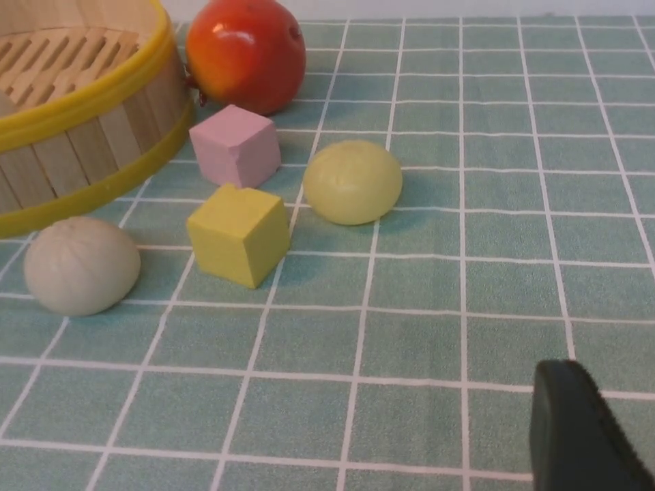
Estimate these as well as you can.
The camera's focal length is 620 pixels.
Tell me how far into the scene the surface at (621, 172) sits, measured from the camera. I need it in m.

0.359

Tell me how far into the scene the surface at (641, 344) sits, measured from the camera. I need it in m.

0.269

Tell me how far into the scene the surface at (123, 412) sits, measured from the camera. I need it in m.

0.273

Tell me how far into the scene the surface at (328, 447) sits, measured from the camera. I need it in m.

0.250

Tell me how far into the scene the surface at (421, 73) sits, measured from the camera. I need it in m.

0.463

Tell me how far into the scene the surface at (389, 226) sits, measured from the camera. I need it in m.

0.344

